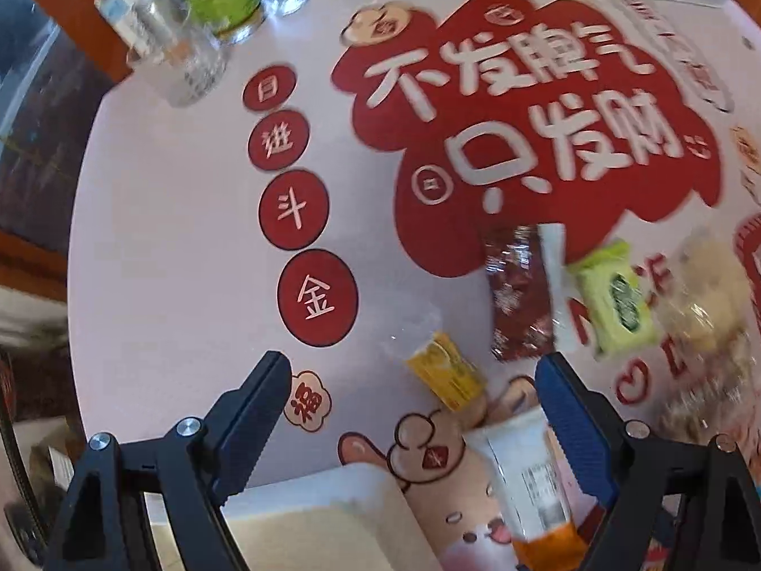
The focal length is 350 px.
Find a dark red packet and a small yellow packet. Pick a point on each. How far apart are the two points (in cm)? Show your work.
Dark red packet: pixel (517, 299), depth ≈ 19.1 cm
Small yellow packet: pixel (447, 376), depth ≈ 18.0 cm
Gap across the image ≈ 5.7 cm
Depth gap = 19.1 − 18.0 = 1.1 cm
Total distance = √(gap across the image² + depth gap²) = √(5.7² + 1.1²) = 5.8 cm
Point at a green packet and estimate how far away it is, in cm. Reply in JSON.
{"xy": [618, 302], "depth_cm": 18.4}
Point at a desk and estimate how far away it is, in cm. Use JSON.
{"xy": [184, 219], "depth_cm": 24.4}
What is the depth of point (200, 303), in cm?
22.4
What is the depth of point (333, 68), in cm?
26.7
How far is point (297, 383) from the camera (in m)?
0.205
